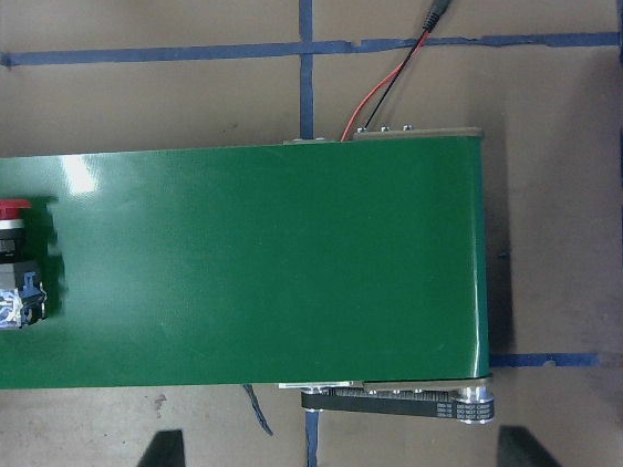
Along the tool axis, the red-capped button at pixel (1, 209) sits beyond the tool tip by 16.8 centimeters.
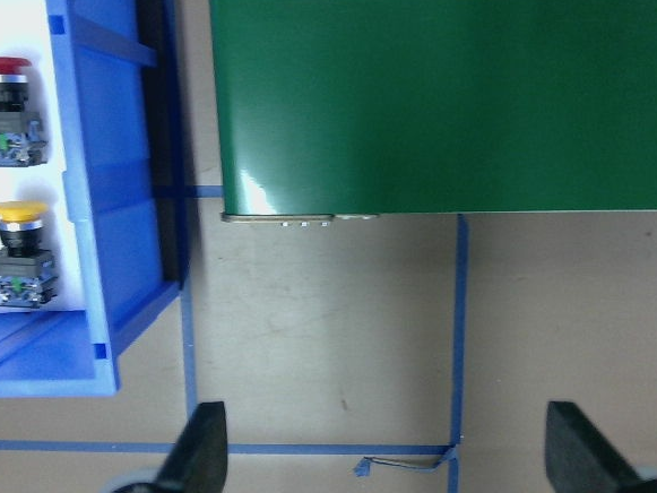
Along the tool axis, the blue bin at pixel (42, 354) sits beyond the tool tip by 19.1 centimeters.
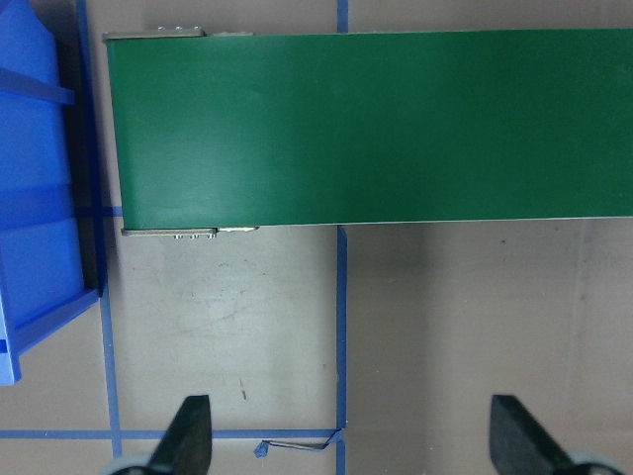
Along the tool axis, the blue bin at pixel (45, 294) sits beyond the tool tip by 22.6 centimeters.
